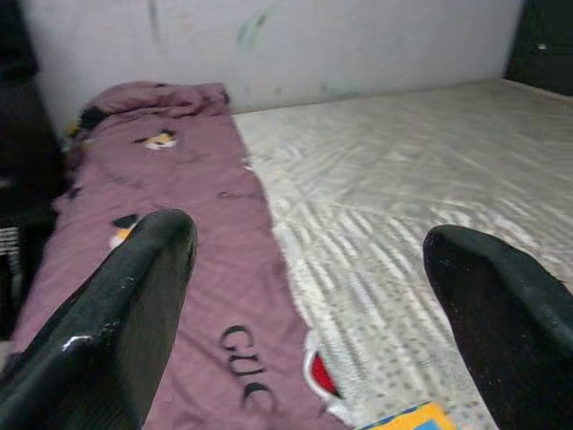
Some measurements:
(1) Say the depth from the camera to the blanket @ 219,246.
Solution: That's 65.0cm.
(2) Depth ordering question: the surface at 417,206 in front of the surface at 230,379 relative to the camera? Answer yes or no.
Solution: no
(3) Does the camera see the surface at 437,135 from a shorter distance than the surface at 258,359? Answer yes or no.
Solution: no
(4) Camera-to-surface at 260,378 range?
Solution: The surface at 260,378 sits about 42.9cm away.
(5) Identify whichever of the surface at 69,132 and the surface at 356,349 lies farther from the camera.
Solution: The surface at 69,132 is more distant.
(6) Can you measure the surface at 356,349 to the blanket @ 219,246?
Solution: It's about 29.4cm.
